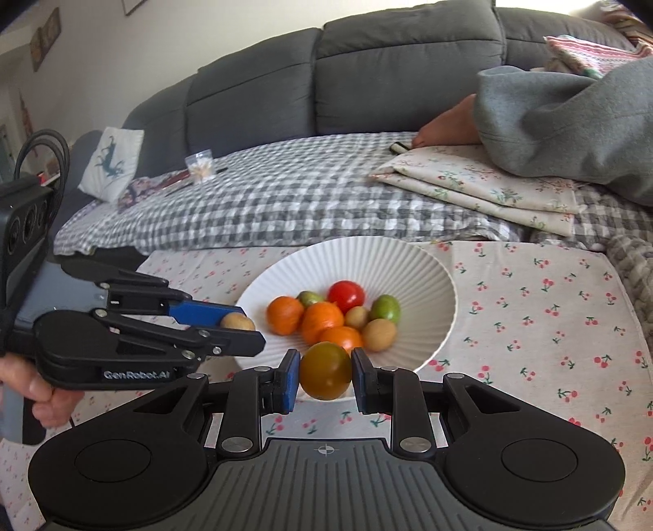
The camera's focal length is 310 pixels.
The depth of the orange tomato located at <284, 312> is 27.9cm.
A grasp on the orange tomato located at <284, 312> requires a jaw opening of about 3.4cm.
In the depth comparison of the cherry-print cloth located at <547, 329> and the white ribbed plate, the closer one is the cherry-print cloth.
